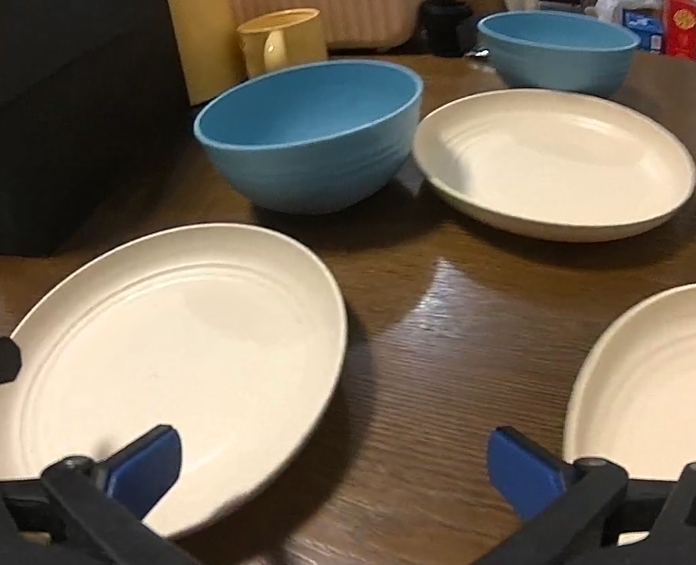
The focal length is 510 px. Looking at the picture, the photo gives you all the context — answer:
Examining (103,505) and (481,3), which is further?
(481,3)

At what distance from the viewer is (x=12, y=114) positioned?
316 millimetres

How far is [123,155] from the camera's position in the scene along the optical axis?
0.444m

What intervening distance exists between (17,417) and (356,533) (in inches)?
7.36

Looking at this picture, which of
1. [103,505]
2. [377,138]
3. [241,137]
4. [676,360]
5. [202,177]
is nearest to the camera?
[103,505]

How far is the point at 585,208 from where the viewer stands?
0.999ft

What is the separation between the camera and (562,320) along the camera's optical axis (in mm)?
244

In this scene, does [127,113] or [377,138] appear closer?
[377,138]

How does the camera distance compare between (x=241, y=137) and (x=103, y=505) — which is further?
(x=241, y=137)

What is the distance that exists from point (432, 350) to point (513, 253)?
87mm

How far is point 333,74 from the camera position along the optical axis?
14.76 inches

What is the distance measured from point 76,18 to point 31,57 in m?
0.059

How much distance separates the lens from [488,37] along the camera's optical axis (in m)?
0.401

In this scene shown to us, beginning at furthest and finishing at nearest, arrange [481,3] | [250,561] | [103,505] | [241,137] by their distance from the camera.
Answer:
1. [481,3]
2. [241,137]
3. [250,561]
4. [103,505]

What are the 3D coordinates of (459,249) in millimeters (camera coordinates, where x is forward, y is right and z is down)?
(297, 65, -19)

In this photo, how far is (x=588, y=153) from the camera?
353 mm

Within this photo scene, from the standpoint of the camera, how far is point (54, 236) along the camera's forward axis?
37.6 centimetres

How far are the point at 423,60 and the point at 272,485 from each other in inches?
20.75

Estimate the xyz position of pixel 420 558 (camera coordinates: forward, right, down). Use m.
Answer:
(0.168, 0.027, 0.101)

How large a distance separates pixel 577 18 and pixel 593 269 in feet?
1.092

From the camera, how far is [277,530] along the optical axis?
0.184m

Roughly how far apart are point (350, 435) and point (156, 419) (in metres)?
0.093

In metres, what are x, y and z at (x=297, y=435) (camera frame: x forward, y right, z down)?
(0.196, -0.020, 0.060)
